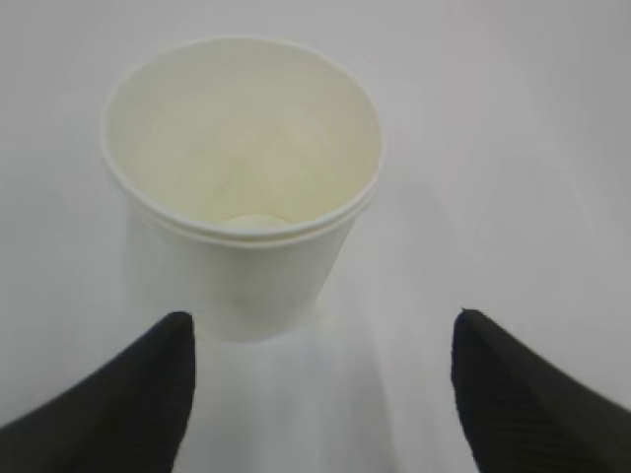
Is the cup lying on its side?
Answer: No, the cup is standing upright.
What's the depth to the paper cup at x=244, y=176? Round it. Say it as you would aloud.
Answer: Eighteen centimetres
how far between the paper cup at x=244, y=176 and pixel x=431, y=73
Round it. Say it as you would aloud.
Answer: Fifteen centimetres
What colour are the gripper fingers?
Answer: The gripper fingers are black.
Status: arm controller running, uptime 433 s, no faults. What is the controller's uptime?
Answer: 433 s
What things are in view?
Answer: A cup on a pale surface and two dark gripper fingers are in view.
